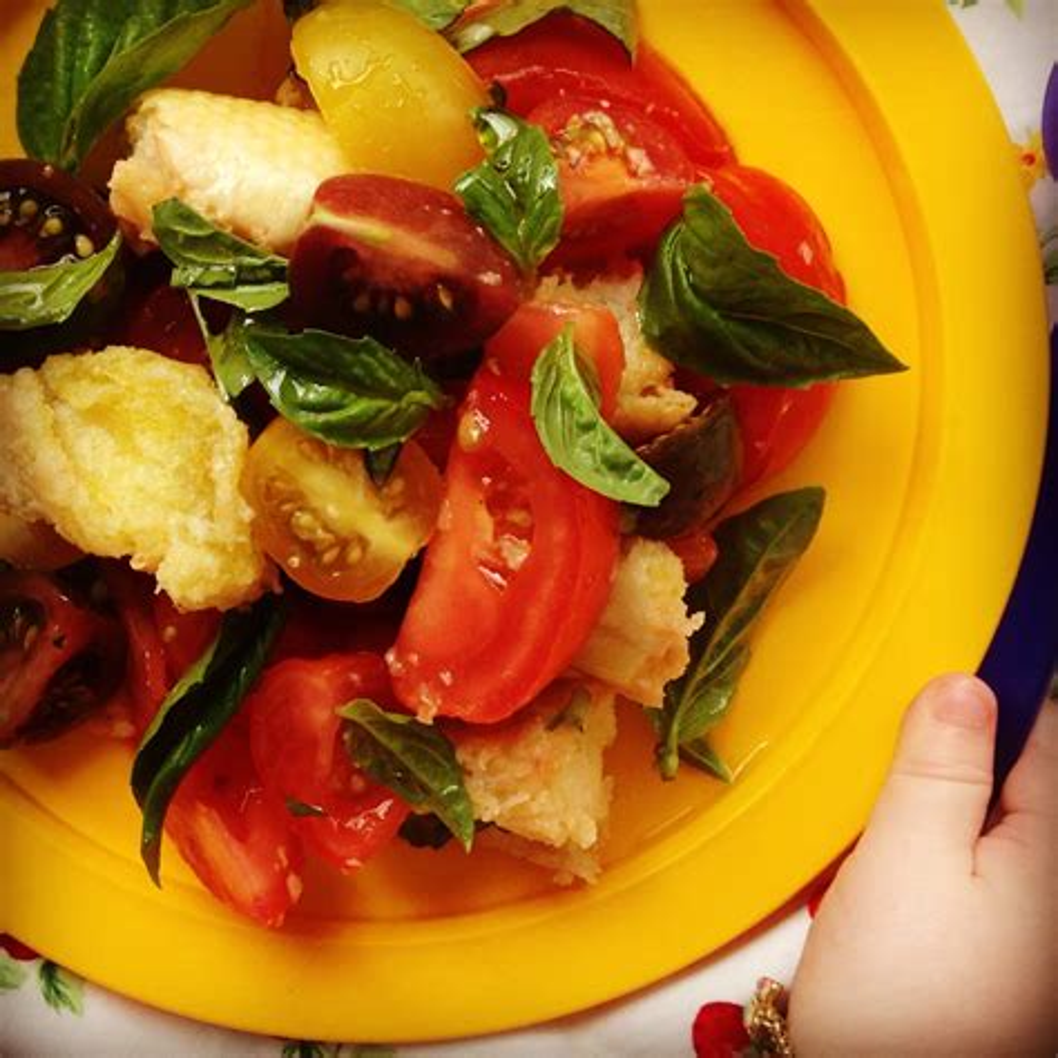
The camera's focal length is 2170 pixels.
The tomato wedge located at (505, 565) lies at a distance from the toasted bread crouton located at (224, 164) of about 8 centimetres.
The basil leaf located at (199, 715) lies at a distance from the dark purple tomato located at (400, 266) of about 8 centimetres.
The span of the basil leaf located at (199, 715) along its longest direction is 5 centimetres.
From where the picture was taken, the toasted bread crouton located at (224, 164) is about 35 centimetres away.
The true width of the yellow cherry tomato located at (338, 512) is 3 centimetres.
